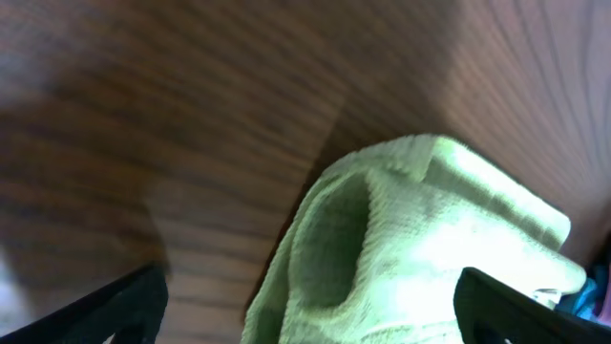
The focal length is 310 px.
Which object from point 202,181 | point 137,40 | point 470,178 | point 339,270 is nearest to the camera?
point 137,40

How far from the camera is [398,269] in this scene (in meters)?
0.119

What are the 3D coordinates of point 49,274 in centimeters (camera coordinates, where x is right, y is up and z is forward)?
(-7.1, -2.8, 8.4)

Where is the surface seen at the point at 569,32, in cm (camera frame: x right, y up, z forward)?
(14.8, 7.9, 17.4)

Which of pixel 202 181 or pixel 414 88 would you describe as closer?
pixel 202 181

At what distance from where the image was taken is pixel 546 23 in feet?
0.522

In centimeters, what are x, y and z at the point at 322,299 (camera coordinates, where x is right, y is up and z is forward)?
(0.5, -4.7, 11.5)

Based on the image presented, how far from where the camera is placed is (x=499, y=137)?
17.7cm

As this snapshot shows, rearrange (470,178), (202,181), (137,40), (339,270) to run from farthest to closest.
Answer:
(470,178) → (339,270) → (202,181) → (137,40)

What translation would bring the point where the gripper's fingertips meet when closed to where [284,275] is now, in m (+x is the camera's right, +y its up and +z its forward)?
(-0.009, -0.007, 0.028)

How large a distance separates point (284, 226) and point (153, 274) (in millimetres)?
48

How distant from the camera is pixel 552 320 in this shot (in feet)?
0.203

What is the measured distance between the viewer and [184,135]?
0.089 m

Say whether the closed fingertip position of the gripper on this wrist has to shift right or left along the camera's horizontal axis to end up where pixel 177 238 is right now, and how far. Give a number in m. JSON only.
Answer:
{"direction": "left", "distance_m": 0.041}

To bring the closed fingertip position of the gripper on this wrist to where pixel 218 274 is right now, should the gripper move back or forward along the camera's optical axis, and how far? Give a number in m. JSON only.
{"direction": "forward", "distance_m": 0.017}

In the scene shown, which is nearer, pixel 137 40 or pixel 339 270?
pixel 137 40

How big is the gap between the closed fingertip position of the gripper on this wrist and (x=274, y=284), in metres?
0.033

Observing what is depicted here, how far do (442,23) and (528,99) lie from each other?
0.093 metres

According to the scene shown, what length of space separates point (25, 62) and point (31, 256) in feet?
0.161

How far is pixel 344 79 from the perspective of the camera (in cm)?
11.0

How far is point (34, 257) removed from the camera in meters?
0.081

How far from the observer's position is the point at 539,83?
178 mm

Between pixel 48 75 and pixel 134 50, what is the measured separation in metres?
0.019

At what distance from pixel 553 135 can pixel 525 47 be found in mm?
87

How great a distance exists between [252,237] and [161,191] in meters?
0.037

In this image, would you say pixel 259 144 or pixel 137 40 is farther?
pixel 259 144

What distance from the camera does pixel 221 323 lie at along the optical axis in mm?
122
